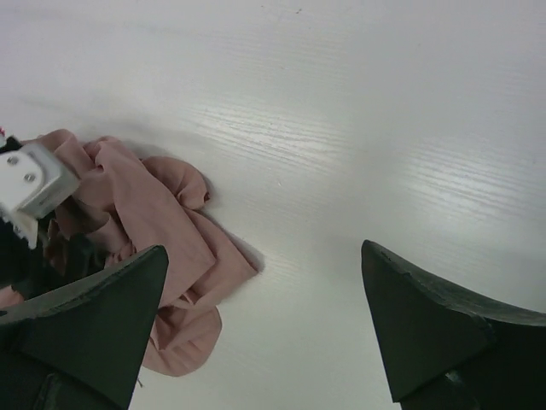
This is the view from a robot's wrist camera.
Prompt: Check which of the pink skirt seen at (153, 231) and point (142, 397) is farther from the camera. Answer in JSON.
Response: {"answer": "point (142, 397)"}

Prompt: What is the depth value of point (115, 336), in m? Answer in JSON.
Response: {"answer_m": 0.102}

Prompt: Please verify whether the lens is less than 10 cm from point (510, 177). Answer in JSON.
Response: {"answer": false}

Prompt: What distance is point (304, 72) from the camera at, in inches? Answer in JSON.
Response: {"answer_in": 12.0}

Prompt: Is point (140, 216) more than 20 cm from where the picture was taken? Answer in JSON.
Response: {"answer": true}

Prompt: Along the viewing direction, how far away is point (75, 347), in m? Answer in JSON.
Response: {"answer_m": 0.081}

